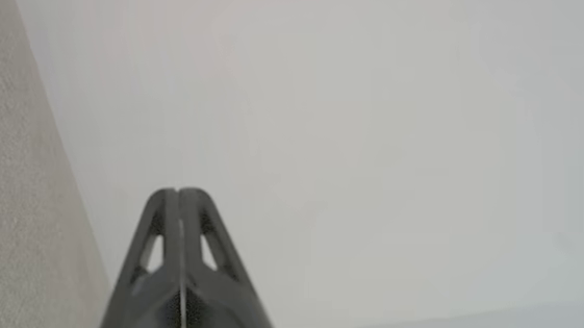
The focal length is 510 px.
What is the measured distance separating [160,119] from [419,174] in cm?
32.6

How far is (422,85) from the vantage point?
610mm

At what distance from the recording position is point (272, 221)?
2.369ft

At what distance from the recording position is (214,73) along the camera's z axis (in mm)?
588

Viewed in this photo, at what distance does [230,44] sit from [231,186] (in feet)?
0.66

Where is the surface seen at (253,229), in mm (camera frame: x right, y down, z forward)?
(-53, 90, 728)

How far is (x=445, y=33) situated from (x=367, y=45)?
0.08 meters

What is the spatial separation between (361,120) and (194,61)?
8.22 inches

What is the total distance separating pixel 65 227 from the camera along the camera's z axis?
13.85 inches

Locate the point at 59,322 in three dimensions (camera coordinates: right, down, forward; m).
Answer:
(-0.148, 0.104, 0.318)

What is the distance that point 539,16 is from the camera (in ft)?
1.86

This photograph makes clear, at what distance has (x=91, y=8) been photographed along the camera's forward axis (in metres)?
0.53

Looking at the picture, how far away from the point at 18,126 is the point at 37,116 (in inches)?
1.45

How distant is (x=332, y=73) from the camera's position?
595mm

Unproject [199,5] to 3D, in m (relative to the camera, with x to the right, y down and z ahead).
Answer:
(-0.097, -0.172, 0.540)

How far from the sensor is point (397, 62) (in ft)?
1.94

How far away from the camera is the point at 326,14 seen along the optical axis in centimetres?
55.4

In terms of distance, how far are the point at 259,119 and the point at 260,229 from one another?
177 mm
